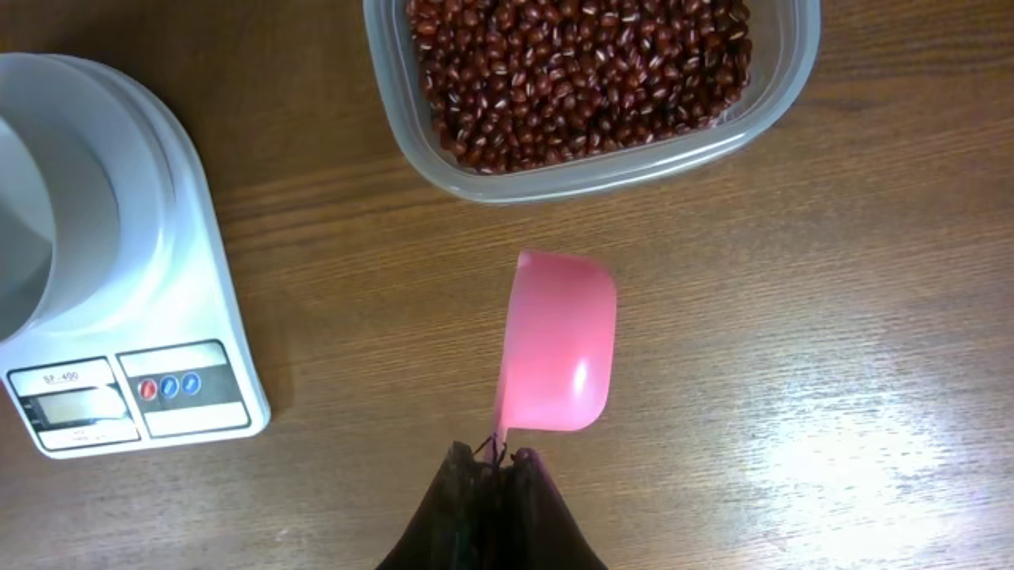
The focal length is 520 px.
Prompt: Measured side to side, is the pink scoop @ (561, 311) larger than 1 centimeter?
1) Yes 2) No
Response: 1

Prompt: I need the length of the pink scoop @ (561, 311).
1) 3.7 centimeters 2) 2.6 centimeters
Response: 1

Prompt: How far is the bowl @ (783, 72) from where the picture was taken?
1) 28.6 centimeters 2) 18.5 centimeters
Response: 2

